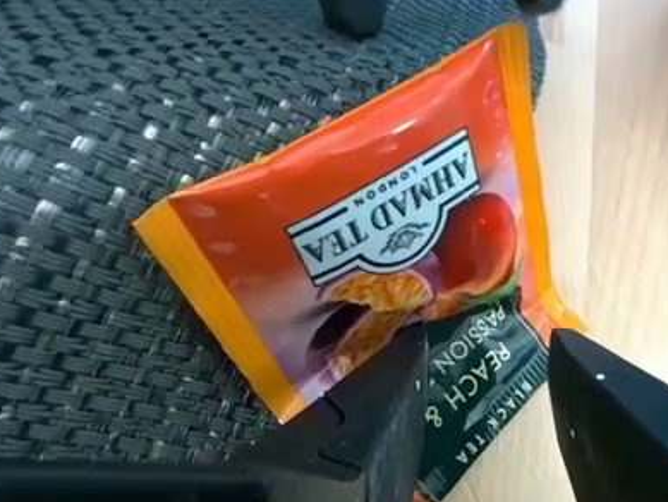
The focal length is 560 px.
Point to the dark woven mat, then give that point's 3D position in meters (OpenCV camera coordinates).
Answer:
(21, 167), at (-0.050, -0.013, 0.098)

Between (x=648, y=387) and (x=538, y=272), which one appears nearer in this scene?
(x=648, y=387)

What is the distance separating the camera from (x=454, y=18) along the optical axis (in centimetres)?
14.1

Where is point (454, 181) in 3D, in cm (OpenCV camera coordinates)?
(2.0, -1.1, 8.9)

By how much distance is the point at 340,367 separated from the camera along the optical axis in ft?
0.31

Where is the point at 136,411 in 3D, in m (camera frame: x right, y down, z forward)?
(-0.029, 0.024, 0.088)

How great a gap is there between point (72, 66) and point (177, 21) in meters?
0.02

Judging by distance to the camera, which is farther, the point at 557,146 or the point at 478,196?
the point at 557,146

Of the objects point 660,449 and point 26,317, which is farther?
point 26,317

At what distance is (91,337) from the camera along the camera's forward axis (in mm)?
88

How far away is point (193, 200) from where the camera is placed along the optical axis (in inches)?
3.22

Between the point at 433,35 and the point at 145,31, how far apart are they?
6.6 centimetres

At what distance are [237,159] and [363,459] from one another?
0.07 meters

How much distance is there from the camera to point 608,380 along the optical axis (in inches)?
2.96

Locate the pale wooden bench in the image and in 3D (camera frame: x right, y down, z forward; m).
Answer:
(637, 184), at (0.083, -0.018, 0.141)

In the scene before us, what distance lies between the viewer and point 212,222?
0.271 ft

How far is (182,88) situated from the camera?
11.1 cm

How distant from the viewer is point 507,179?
9.3 cm

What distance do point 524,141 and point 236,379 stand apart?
0.06 m
